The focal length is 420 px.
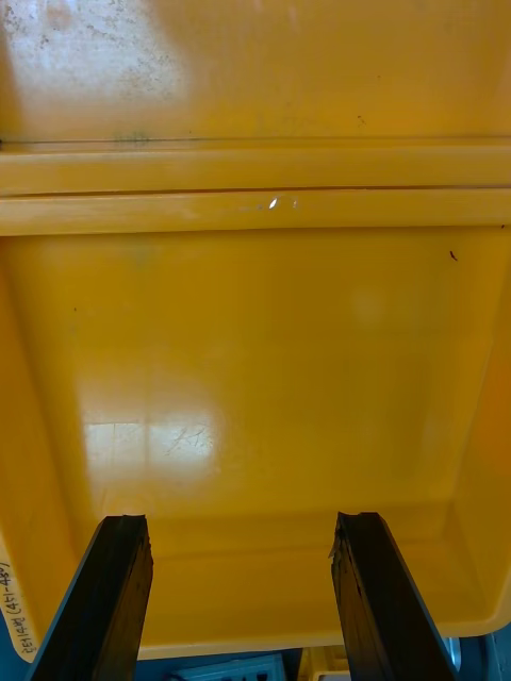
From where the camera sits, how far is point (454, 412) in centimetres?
29.4

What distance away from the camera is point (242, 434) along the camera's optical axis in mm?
293

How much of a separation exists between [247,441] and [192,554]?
12.3 cm

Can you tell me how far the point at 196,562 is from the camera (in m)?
0.335

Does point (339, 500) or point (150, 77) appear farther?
point (339, 500)

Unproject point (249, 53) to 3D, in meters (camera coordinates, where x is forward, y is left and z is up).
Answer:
(0.202, -0.002, 0.135)

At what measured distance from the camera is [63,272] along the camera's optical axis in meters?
0.240

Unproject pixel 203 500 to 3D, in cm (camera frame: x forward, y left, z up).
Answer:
(31.6, 3.1, -12.9)

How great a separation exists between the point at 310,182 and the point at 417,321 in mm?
139

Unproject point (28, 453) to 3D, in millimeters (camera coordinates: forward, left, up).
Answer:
(270, 141, -80)

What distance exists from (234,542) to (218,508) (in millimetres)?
40

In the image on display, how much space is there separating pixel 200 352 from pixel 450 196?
16.3cm

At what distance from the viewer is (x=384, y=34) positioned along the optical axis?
7.96 inches

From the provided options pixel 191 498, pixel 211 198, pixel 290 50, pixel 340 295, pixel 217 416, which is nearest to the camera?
pixel 211 198

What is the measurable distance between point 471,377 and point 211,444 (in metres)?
0.185

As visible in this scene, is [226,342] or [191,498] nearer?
[226,342]

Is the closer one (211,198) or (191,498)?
(211,198)

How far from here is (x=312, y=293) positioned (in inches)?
9.96

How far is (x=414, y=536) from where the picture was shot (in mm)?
341

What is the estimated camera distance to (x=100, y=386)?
0.892 feet

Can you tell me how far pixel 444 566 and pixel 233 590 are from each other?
16.5 cm

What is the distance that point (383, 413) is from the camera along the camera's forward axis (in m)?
0.291

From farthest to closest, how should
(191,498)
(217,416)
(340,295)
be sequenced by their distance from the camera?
1. (191,498)
2. (217,416)
3. (340,295)
